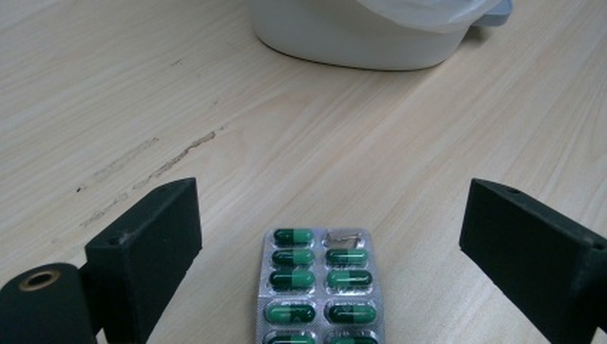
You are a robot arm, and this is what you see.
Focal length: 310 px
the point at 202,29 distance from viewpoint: 10.7 in
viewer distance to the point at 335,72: 9.6 in
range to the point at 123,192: 7.3 in
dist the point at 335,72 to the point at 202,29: 5.0 in
